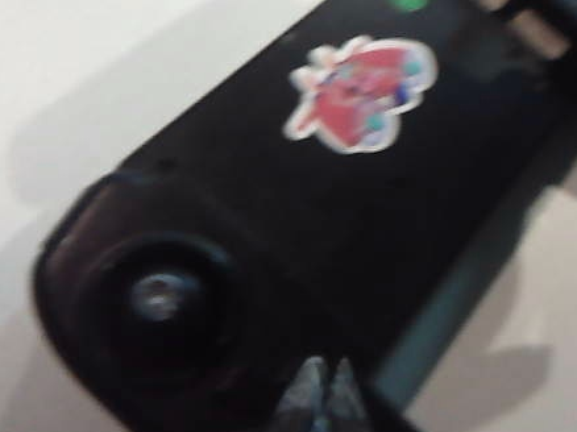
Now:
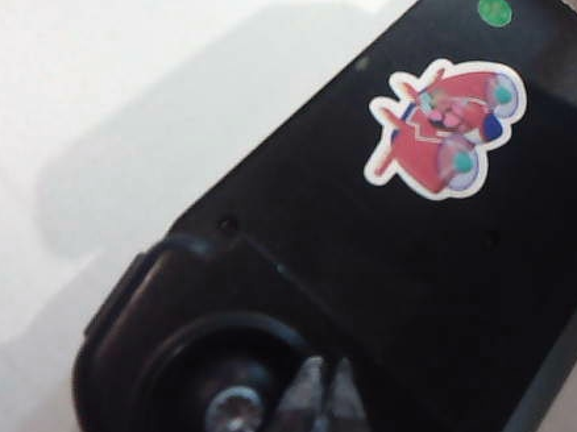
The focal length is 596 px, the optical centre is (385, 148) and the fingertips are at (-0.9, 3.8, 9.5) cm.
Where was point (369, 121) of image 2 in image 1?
[293, 86]
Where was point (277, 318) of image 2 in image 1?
[205, 238]
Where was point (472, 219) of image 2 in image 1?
[381, 169]
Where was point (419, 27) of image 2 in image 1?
[340, 9]
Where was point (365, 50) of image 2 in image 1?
[292, 27]
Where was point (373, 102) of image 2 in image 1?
[298, 70]
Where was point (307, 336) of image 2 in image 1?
[232, 253]
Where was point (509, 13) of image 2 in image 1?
out of view
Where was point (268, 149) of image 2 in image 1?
[202, 108]
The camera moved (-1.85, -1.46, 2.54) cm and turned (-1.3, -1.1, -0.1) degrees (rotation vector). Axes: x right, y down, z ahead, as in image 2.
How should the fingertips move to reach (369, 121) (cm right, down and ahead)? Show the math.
In image 1: (293, 86)
Lens distortion: small
With the camera's turn undone = (293, 86) rotated by (1.3, 1.1, 0.1) degrees = (305, 72)
Shift in x = 305 - 369 = -64 px
Pixels from centre = 305 - 385 = -80 px
Depth = (focal length * move right - pixels from centre * move ahead) / shift = (596 * (-1.85) - (-80) * 2.54) / (-64) = (-1102.6 - (-203.2)) / (-64) = -899.4 / (-64) = 14.1 cm
Right of the camera = (x - centre x) * depth / focal length = (369 - 385) * 14.1 / 596 = -0.4 cm
Down from the camera = (y - centre y) * depth / focal length = (121 - 148) * 14.1 / 596 = -0.6 cm
Offset = (right, down, depth) - fingertips = (-0.4, -0.6, 14.1) - (-0.9, 3.8, 9.5) = (0.5, -4.4, 4.6) cm
Between the fingers? no
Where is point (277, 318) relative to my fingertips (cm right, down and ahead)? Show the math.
In image 1: (205, 238)
Lens distortion: small
With the camera's turn undone = (205, 238) rotated by (1.3, 1.1, 0.1) degrees = (218, 223)
Shift in y = 223 - 318 = -95 px
Pixels from centre = 223 - 148 = 75 px
Depth = (focal length * move down - pixels from centre * move ahead) / shift = (596 * (-1.46) - 75 * 2.54) / (-95) = (-870.16 - 190.5) / (-95) = -1060.66 / (-95) = 11.2 cm
Right of the camera = (x - centre x) * depth / focal length = (277 - 385) * 11.2 / 596 = -2.0 cm
Down from the camera = (y - centre y) * depth / focal length = (318 - 148) * 11.2 / 596 = 3.2 cm
Offset = (right, down, depth) - fingertips = (-2.0, 3.2, 11.2) - (-0.9, 3.8, 9.5) = (-1.1, -0.6, 1.7) cm
Between the fingers? no
